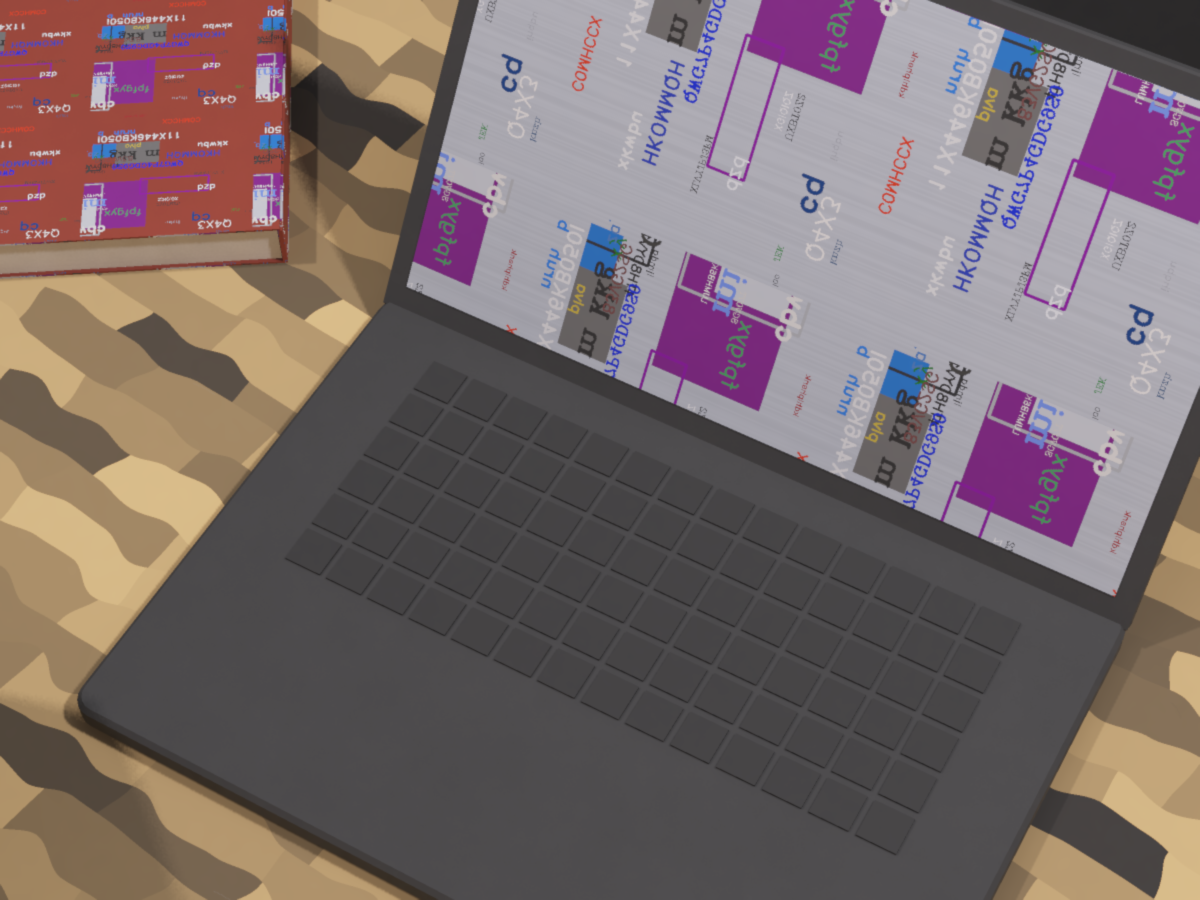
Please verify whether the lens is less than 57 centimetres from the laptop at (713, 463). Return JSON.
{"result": false}

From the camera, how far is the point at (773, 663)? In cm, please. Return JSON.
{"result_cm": 92}

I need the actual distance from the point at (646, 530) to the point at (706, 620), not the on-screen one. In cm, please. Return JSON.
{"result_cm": 5}

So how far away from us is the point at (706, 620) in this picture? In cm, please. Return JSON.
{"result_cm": 93}

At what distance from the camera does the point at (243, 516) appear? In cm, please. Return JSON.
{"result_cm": 96}

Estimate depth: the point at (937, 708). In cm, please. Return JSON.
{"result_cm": 91}

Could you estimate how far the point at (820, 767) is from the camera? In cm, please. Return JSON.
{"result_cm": 89}

